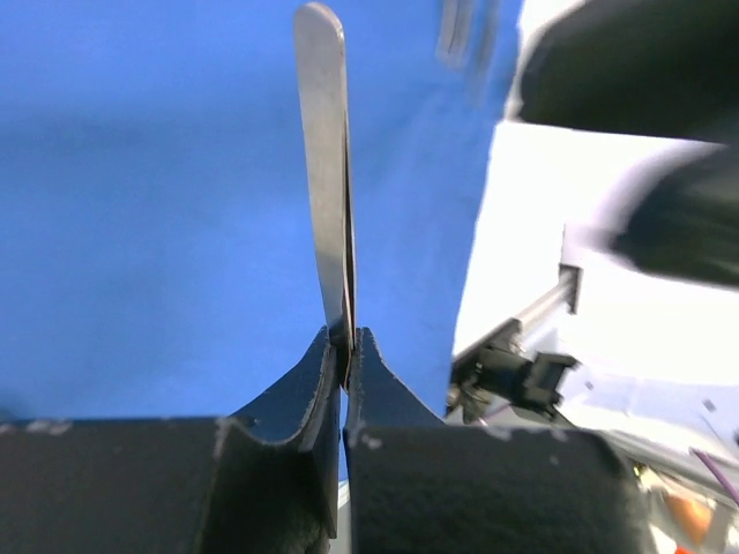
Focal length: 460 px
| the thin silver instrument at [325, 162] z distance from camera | 88 millimetres |
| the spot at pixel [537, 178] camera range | 631 millimetres |
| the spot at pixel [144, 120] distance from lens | 268 millimetres |
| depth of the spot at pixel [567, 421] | 510 millimetres |
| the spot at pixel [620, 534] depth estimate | 28 millimetres |
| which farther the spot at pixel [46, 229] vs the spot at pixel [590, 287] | the spot at pixel [590, 287] |
